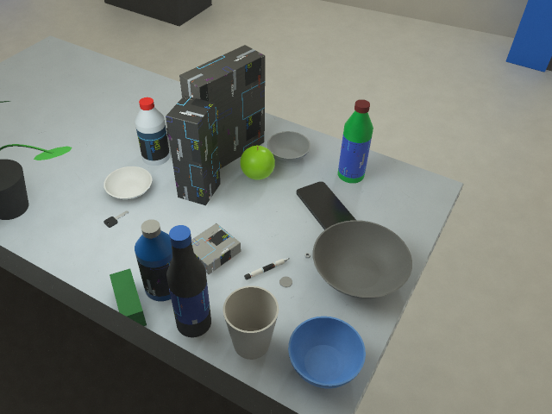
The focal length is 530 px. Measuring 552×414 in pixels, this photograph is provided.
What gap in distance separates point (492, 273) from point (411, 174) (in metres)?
0.899

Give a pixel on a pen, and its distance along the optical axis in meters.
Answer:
(265,268), 0.990 meters

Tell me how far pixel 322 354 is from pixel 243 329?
0.455 ft

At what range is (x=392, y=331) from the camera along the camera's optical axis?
914 millimetres

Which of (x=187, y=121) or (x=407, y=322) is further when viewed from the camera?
(x=407, y=322)

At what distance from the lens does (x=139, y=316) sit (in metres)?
0.886

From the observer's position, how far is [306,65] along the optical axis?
9.425ft

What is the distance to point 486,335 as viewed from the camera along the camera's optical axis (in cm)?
172.2

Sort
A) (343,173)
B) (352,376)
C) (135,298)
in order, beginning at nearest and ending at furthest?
1. (352,376)
2. (135,298)
3. (343,173)

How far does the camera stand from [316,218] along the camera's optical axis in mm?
1088

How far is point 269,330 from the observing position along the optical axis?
81.0 cm

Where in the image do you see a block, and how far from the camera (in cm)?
(128, 296), 89.9 cm

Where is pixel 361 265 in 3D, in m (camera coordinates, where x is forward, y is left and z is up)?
(1.008, -0.163, -0.111)

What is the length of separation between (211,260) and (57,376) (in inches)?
13.03

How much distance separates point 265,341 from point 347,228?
0.994 feet

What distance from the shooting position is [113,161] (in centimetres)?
120.8

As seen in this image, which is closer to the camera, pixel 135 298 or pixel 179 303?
pixel 179 303

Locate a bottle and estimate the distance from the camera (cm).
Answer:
[188, 285], 79.6 cm

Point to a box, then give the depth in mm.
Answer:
(194, 148), 1011 mm

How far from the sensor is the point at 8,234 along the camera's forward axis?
41.25 inches

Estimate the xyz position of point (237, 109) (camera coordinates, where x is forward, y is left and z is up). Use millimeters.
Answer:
(1132, 82, 209)
